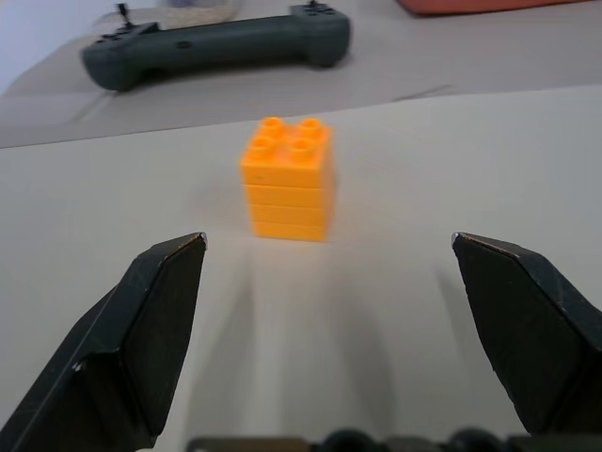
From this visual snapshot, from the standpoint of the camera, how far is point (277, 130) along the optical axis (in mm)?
157

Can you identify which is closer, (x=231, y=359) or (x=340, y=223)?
(x=231, y=359)

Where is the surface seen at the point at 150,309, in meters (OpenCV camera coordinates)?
(-0.027, 0.015, 0.066)

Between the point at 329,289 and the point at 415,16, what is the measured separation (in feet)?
1.285

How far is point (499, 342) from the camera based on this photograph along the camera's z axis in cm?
7.9

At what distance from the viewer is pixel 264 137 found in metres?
0.153

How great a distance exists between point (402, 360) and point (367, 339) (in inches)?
0.52

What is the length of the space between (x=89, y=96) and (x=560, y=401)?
0.396m

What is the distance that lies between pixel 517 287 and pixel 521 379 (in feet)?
0.059

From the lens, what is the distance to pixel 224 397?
0.378ft

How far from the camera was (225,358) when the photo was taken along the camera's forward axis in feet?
0.410

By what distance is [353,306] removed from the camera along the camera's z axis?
0.441 ft

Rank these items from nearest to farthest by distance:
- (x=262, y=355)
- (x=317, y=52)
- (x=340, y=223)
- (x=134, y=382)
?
(x=134, y=382) < (x=262, y=355) < (x=340, y=223) < (x=317, y=52)

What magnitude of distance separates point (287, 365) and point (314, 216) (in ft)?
0.197

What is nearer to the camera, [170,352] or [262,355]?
[170,352]

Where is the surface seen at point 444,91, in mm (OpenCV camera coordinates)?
(103, -97, 263)

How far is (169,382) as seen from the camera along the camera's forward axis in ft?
0.240

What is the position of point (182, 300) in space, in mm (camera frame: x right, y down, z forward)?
(-26, 16, 82)

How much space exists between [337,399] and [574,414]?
6.2 cm

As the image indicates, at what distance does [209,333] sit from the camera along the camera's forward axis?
13.3 centimetres

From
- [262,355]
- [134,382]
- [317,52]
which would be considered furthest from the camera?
[317,52]

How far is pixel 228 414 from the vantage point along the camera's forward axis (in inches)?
4.38

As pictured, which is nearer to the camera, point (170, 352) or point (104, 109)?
point (170, 352)
